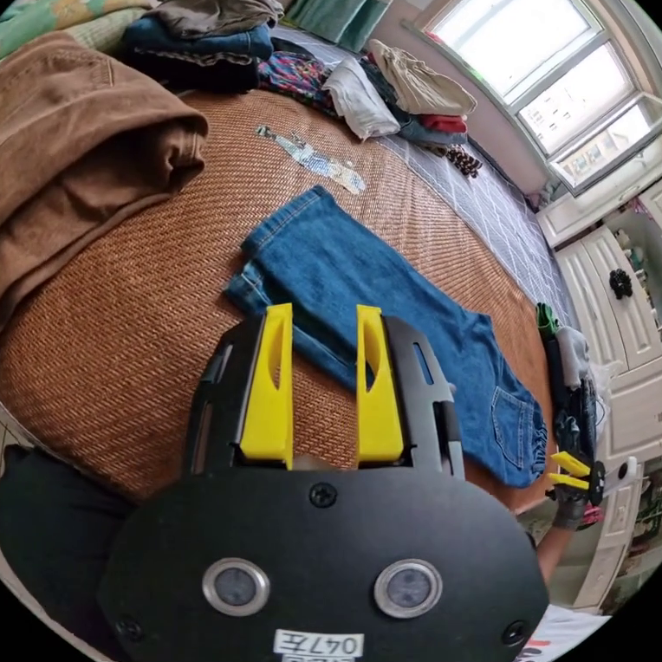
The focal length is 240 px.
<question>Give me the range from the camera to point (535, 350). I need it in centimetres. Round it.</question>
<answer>Approximately 107 centimetres.</answer>
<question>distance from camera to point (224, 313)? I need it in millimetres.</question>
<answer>Its depth is about 303 millimetres.</answer>
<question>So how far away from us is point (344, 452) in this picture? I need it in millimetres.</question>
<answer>Its depth is about 344 millimetres.</answer>
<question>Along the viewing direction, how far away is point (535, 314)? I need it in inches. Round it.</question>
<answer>Point (535, 314) sits about 49 inches away.</answer>
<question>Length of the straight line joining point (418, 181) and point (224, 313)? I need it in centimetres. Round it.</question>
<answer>That's roughly 92 centimetres.</answer>
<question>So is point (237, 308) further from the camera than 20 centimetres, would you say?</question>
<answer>Yes.</answer>
